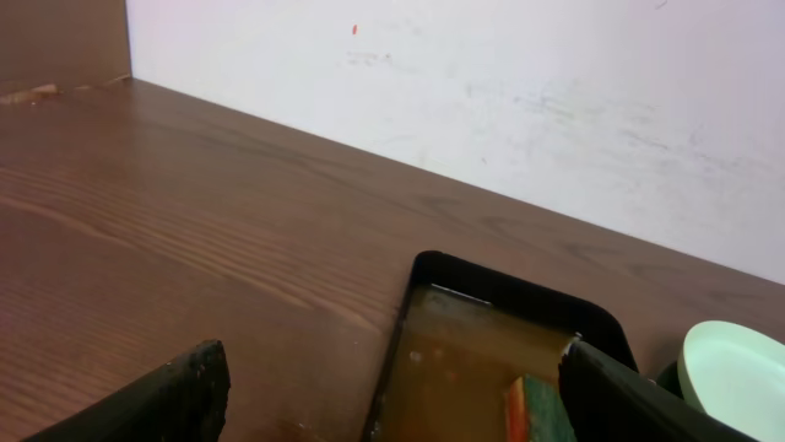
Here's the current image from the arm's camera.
> how far do I still have to push forward to be even with the pale yellow round plastic plate at <731, 357>
In inches, please.
8.0 inches.
> Is the pale yellow round plastic plate at <731, 357> rightward of where the gripper currently is? Write 1 for yes and 0 for no.
1
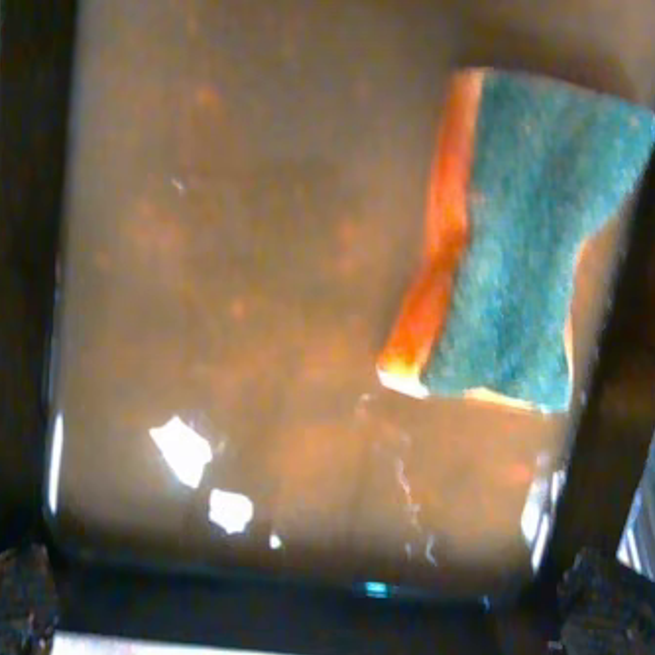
> how far do I still have to push forward to be even with the sponge at <543, 144>
In inches, please.
4.4 inches.
> Is the sponge at <543, 144> rightward of where the gripper currently is? Write 1 for yes and 0 for no.
1
